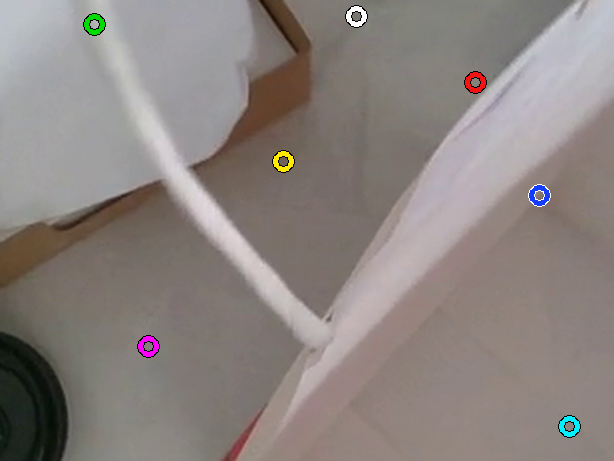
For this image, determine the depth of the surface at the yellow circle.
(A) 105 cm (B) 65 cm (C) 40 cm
(C)
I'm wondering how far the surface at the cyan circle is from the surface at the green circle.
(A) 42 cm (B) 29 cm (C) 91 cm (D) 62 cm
(B)
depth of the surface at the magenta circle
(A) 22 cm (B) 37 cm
(B)
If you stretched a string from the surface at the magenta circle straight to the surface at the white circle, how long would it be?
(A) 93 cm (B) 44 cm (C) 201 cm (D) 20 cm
(D)
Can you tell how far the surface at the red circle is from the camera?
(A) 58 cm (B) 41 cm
(B)
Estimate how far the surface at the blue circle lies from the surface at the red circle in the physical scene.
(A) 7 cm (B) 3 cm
(A)
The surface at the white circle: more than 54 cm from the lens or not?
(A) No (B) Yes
(A)
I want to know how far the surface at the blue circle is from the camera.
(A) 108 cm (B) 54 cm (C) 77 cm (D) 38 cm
(D)
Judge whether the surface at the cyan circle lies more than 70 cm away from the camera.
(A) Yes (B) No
(B)
